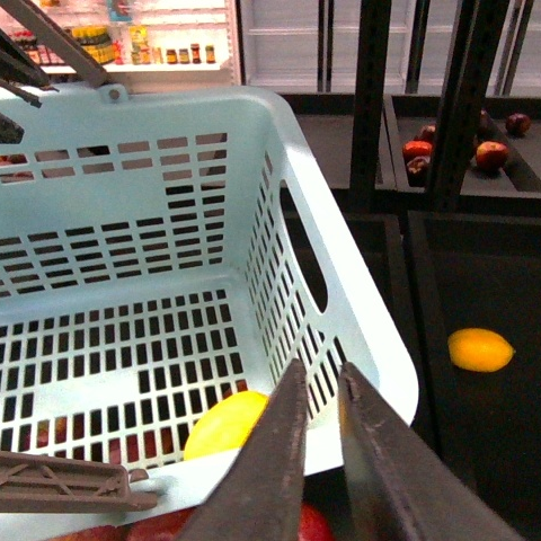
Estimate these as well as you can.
hand lateral shift for the basket at x=362, y=339: Right by 0.030 metres.
measured fingertip distance to the lemon at x=224, y=423: 0.237 metres.
the basket at x=362, y=339 along-axis offset from the gripper tips: 0.098 metres.
